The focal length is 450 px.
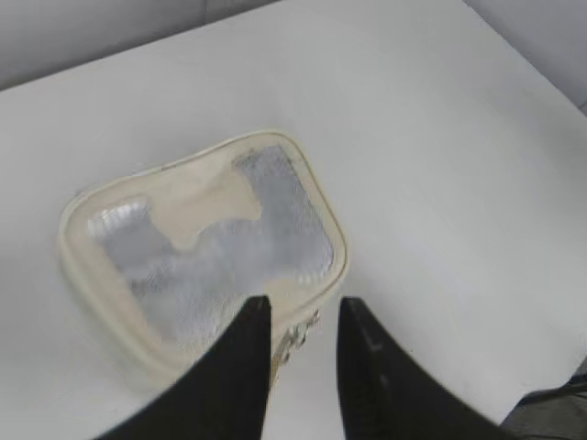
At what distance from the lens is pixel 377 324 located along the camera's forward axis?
101 millimetres

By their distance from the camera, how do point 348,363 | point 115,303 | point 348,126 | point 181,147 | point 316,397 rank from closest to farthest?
point 348,363 < point 115,303 < point 316,397 < point 181,147 < point 348,126

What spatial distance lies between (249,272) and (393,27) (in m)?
0.50

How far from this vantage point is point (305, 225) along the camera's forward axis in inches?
12.76

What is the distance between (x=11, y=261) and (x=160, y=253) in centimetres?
18.4

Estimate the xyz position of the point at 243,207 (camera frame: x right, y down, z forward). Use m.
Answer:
(-0.035, 0.002, 0.313)

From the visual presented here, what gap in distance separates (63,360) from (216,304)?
0.556 ft

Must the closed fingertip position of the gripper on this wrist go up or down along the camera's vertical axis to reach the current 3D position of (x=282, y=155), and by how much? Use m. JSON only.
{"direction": "up", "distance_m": 0.073}

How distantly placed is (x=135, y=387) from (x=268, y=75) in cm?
36.8

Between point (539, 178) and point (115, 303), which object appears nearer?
point (115, 303)

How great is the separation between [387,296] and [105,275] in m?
0.29

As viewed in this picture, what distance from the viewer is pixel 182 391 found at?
7.5 centimetres

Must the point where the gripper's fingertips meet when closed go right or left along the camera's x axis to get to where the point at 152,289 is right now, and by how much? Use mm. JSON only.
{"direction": "left", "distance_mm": 88}

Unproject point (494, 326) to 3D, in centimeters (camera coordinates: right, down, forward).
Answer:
(21.4, 13.0, 48.4)

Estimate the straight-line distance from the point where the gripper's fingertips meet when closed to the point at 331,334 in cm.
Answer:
32.6

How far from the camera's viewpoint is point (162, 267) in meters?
0.28

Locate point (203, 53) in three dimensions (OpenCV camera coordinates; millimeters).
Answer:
(-107, -179, 537)

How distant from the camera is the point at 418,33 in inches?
26.20

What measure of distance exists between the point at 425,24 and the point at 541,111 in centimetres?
21.3

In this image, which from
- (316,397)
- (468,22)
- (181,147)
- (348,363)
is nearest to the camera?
(348,363)

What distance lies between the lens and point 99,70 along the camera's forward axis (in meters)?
0.49

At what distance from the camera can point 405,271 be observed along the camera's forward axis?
1.588ft

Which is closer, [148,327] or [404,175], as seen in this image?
[148,327]

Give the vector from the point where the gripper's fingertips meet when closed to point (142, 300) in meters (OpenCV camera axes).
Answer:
(-0.092, 0.021, 0.150)

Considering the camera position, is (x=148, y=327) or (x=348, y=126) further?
(x=348, y=126)

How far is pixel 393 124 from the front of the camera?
57.3 cm

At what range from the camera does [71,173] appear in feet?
1.41
